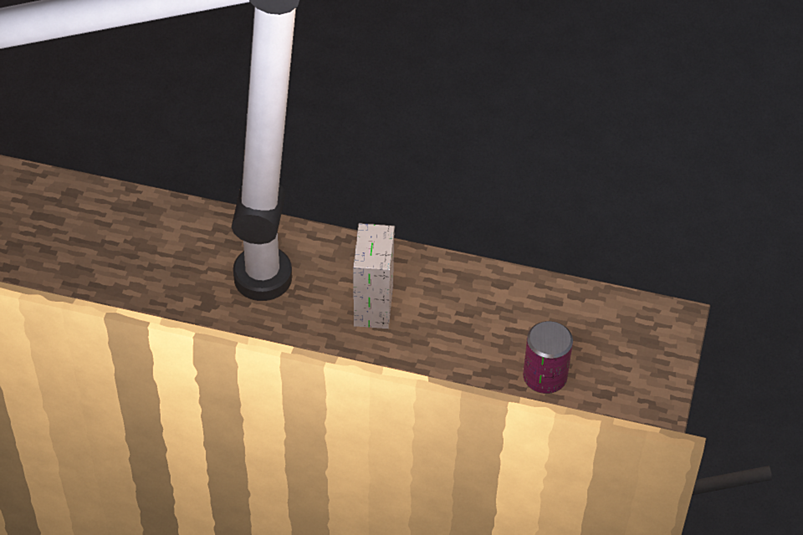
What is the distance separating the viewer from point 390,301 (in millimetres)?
3190

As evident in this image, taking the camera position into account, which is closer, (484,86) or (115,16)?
(115,16)

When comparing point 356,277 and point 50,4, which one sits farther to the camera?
point 356,277

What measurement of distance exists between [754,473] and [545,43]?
1828 millimetres

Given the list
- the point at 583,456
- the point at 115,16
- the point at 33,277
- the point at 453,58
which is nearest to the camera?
the point at 583,456

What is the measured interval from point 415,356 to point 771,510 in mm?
944

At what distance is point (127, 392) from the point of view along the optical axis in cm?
260.0

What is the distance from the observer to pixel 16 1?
454.5cm

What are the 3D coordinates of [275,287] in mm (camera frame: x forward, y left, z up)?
(3217, 213, -35)

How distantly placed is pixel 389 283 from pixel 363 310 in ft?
0.293

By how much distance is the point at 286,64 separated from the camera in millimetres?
2820

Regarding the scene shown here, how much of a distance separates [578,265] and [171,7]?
156.7 cm

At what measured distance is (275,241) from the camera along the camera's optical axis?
124.65 inches

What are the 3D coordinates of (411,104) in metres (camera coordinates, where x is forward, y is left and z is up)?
(4.361, -0.024, 0.373)

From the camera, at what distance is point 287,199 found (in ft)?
13.718

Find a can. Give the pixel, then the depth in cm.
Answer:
(547, 357), 304.7 cm

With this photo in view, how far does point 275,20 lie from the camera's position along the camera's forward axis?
2.729m

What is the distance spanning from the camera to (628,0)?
15.035ft
